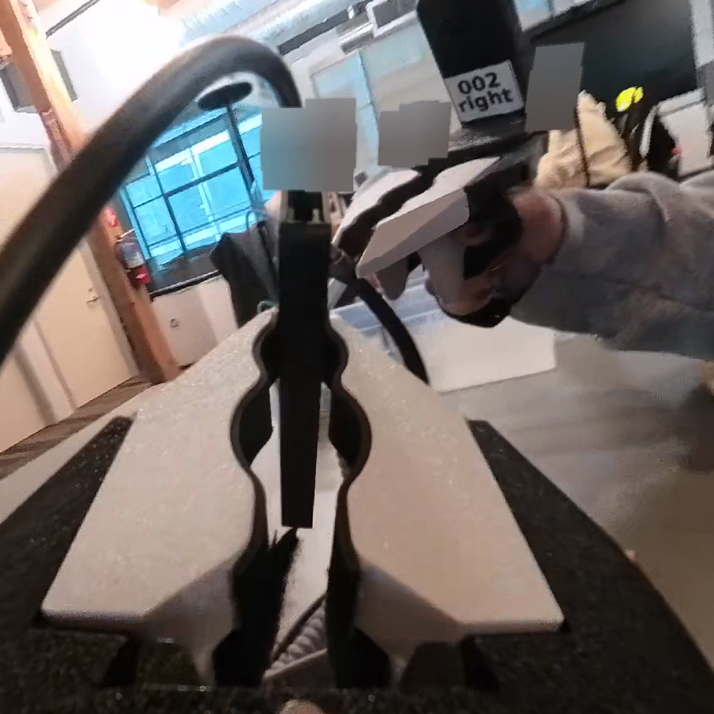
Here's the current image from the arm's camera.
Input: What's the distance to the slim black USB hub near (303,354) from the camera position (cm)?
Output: 12.1 centimetres
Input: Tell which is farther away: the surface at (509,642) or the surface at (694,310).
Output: The surface at (694,310)
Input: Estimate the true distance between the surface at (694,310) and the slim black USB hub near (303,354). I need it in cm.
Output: 30.5 centimetres
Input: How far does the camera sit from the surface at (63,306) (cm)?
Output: 466.7 centimetres
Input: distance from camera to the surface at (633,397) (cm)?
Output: 39.0 centimetres
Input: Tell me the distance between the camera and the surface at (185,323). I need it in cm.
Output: 474.2 centimetres
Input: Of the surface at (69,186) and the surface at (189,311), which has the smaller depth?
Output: The surface at (69,186)
